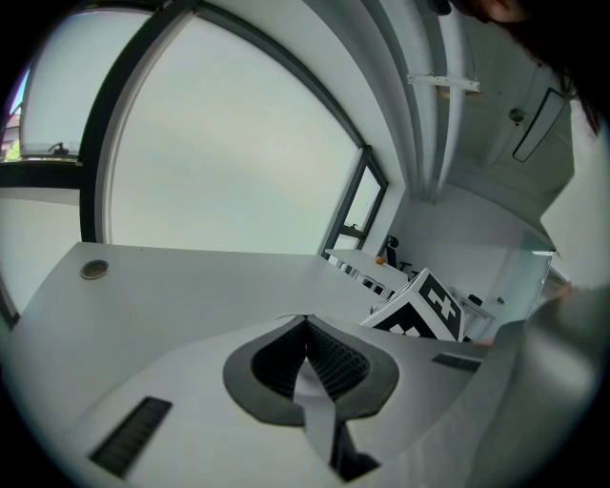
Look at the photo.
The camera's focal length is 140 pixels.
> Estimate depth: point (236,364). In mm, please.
Approximately 49 mm.
